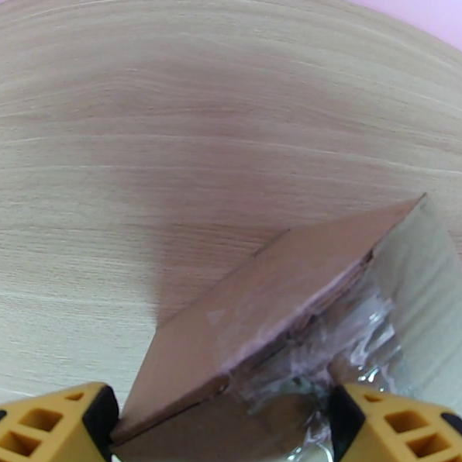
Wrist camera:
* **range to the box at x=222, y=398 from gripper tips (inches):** 0.6
